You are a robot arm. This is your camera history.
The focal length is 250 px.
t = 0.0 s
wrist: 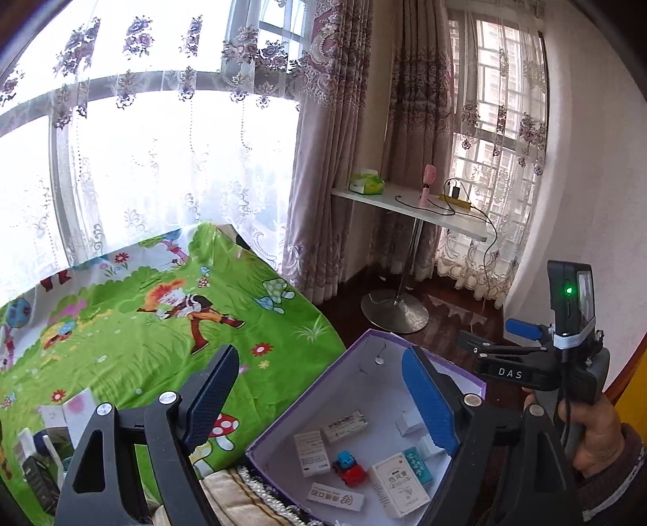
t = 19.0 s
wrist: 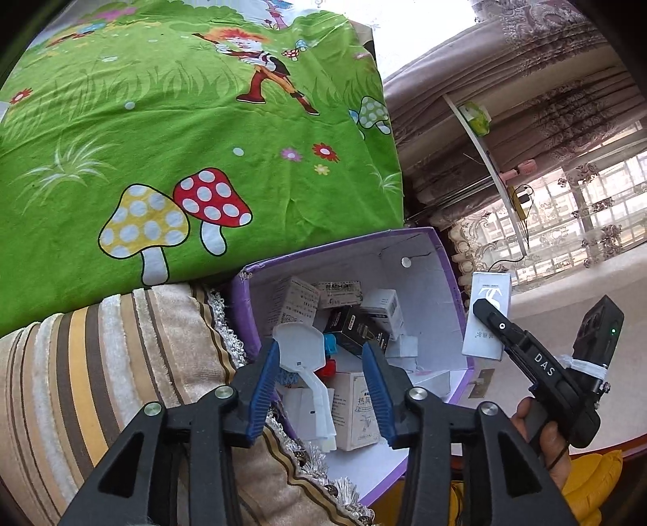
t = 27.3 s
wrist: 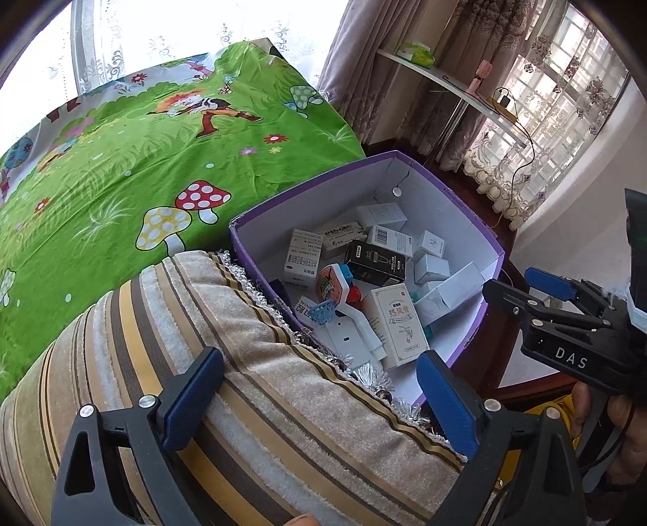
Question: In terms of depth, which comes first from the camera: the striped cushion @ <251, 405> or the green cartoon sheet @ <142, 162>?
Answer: the striped cushion

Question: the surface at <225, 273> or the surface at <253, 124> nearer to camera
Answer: the surface at <225, 273>

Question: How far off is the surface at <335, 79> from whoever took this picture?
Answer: 756 mm

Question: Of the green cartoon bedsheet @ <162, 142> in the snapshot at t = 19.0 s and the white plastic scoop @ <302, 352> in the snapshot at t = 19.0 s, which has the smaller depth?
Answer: the green cartoon bedsheet

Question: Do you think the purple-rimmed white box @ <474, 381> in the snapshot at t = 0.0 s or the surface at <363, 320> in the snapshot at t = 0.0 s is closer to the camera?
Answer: the purple-rimmed white box @ <474, 381> in the snapshot at t = 0.0 s

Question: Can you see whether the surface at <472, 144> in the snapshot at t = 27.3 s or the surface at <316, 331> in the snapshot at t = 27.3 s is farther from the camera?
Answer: the surface at <472, 144> in the snapshot at t = 27.3 s

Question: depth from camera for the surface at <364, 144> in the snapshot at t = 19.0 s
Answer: 288 mm

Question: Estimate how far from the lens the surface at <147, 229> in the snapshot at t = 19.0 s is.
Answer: 133 mm

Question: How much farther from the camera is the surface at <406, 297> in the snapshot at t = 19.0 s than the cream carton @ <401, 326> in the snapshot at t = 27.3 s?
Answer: 128 mm

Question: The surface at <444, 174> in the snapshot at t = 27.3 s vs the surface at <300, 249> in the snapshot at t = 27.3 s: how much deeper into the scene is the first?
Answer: 1201 mm

